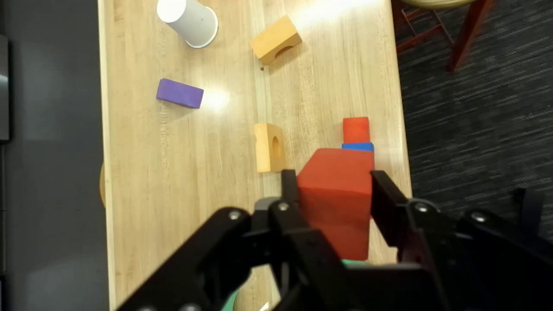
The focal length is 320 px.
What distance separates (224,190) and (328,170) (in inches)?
17.34

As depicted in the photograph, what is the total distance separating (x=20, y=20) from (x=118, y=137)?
116.04 inches

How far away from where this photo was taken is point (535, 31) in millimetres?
1269

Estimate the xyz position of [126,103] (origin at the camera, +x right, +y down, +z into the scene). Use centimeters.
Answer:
(-31.7, -11.0, 66.8)

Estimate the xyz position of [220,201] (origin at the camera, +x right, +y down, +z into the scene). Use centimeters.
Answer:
(-10.4, 8.4, 58.3)

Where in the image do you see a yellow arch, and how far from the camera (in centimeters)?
(275, 39), 51.5 centimeters

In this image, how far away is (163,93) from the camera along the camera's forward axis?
1.885 ft

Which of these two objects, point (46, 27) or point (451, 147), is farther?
point (46, 27)

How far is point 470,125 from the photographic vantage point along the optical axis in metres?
1.324

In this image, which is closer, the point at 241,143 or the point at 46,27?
the point at 241,143

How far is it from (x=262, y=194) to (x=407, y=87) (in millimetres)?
1123

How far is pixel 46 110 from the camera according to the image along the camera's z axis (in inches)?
99.73

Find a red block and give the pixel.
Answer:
(335,203)

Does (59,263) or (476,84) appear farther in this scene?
(59,263)

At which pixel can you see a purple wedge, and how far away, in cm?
[180,92], 58.0 cm

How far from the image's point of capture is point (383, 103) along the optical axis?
0.492 m

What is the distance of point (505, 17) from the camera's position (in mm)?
1309

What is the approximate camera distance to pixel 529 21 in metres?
1.279

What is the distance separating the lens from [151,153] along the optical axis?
640 mm

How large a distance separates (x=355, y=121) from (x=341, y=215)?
1.120ft
